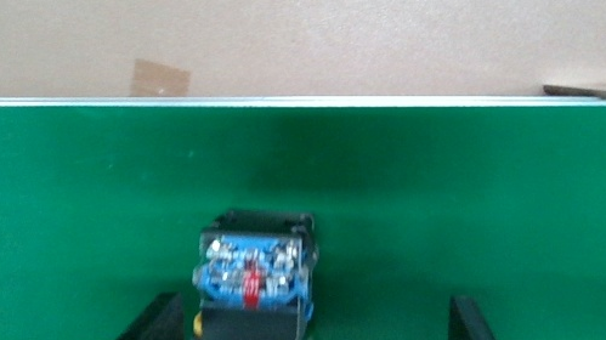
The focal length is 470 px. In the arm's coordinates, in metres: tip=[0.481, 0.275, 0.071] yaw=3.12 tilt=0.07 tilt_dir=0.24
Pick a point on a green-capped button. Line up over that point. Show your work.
Green-capped button: at (255, 281)
Spot straight below the gripper: (320, 308)
Error right in the image ≈ -0.016 m
Error up in the image ≈ 0.020 m
Image right, in the arm's axes = (cos(yaw), sin(yaw)) = (cos(3.12), sin(3.12)) = (-1.000, 0.022)
Image up, in the arm's axes = (-sin(yaw), cos(yaw)) = (-0.022, -1.000)
Move = error right * image right + error up * image up = -0.016 * (-1.000, 0.022) + 0.020 * (-0.022, -1.000) = (0.016, -0.020) m
Goal = tip + move = (0.481, 0.275) + (0.016, -0.020) = (0.497, 0.255) m
Length of the move = sqrt(0.016^2 + (-0.020)^2) = 0.026 m
Lined up already (within 0.02 m)? 0.026 >= 0.02, so no
